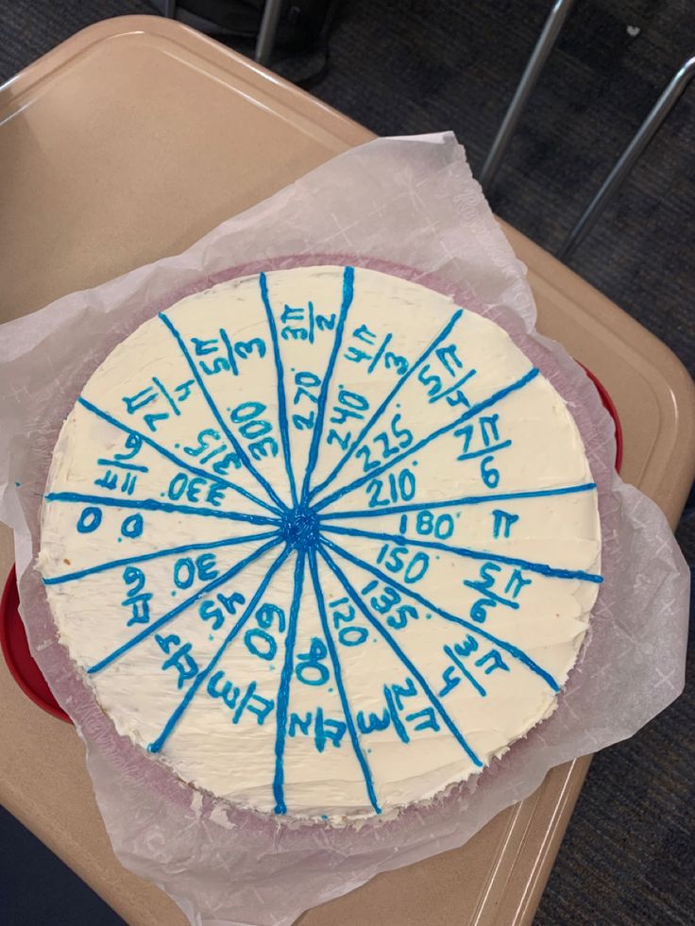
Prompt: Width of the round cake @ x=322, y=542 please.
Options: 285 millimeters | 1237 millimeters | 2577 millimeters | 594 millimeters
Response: 285 millimeters

